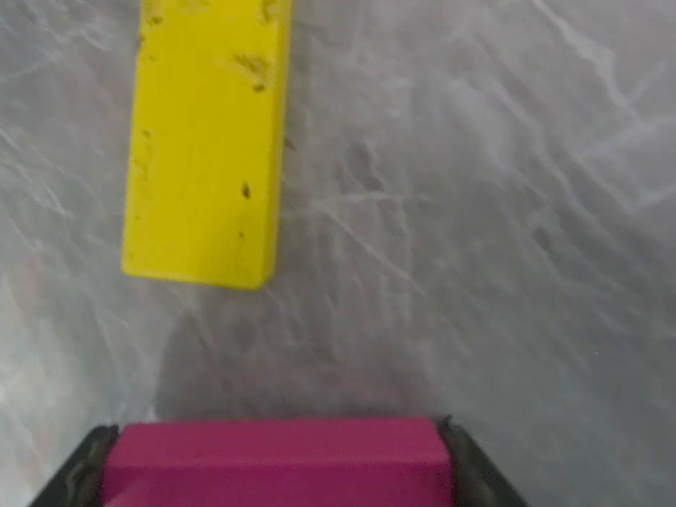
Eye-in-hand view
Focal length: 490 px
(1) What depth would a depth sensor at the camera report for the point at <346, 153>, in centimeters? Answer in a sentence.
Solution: The point at <346, 153> sits about 10.0 cm away.
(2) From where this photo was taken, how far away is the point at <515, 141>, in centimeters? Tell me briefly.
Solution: Approximately 9.9 cm.
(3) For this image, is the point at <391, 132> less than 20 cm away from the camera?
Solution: yes
